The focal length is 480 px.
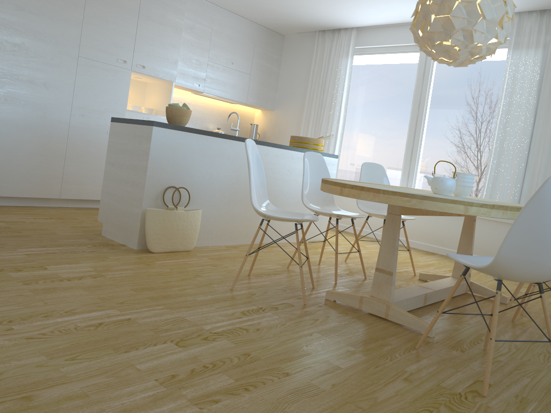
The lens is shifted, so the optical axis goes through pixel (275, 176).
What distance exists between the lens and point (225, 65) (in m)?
6.49

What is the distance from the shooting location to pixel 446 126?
561 centimetres

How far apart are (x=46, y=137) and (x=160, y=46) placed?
1.65m

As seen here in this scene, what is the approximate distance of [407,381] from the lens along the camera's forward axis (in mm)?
1875

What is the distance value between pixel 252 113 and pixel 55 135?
341cm

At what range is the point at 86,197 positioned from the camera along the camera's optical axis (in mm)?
5039

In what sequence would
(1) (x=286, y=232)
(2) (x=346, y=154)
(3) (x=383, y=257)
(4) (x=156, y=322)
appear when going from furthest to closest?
(2) (x=346, y=154) → (1) (x=286, y=232) → (3) (x=383, y=257) → (4) (x=156, y=322)

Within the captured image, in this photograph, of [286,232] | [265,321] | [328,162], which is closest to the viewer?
[265,321]

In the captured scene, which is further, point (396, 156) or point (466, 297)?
point (396, 156)

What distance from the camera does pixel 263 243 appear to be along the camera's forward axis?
14.7 feet

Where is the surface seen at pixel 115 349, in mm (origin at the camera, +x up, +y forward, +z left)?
(-650, 1785, 598)

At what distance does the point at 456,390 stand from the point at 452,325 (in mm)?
919

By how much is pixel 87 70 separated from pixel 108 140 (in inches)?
56.2

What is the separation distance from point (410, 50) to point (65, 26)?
13.0 feet

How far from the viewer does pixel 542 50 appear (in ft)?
15.9

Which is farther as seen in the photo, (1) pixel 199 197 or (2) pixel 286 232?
(2) pixel 286 232

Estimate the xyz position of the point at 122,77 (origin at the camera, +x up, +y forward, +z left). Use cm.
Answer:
(108, 517, 166)

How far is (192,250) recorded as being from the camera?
372 centimetres

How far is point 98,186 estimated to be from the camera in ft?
16.8

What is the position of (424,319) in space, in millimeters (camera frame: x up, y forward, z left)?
(-830, 2758, -862)

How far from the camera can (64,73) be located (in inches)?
185

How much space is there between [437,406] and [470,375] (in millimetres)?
416

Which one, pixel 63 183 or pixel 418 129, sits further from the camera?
pixel 418 129
